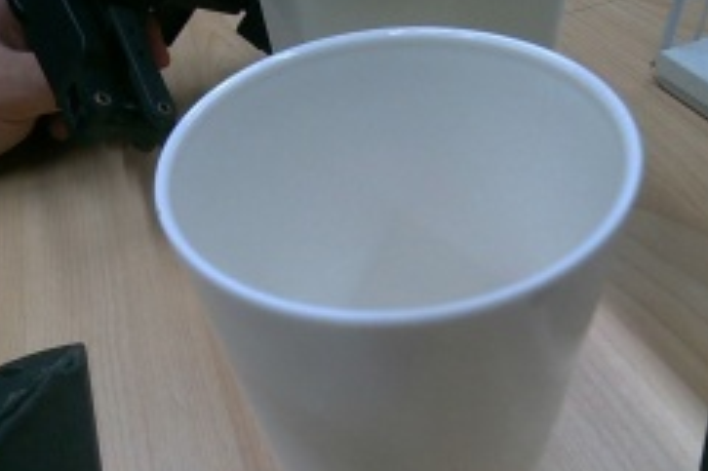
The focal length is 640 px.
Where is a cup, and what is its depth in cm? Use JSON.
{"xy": [399, 174], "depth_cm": 14.4}
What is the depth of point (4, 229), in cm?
26.2
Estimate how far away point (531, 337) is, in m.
0.098
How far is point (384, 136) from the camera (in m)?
0.139
